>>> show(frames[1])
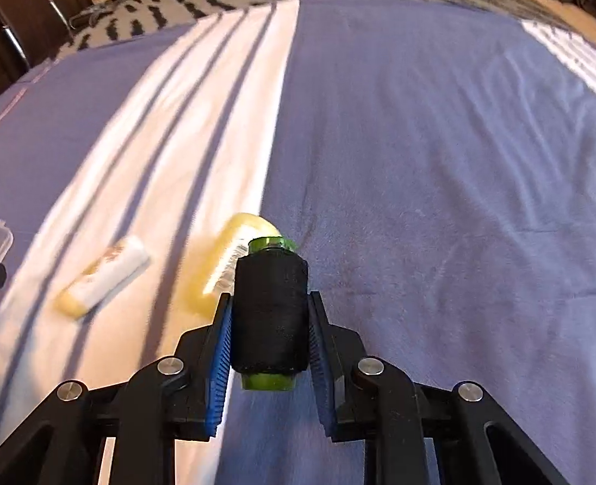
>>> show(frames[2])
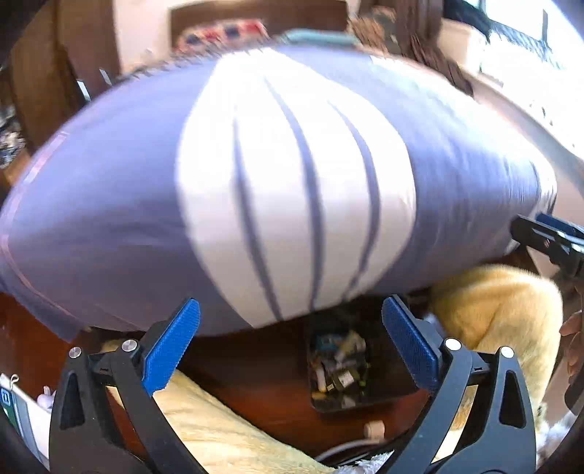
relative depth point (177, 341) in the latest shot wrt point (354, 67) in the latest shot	-373 mm
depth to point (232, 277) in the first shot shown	149 mm
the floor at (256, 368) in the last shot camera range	474 mm
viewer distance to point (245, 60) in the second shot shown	520 mm
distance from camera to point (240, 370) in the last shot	468 mm
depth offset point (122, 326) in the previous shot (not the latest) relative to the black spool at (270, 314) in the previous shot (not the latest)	55 mm
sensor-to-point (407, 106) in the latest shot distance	244 mm
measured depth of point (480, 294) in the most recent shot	318 mm
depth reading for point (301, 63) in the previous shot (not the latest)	330 mm
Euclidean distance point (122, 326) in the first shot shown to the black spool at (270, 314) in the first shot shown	108 mm
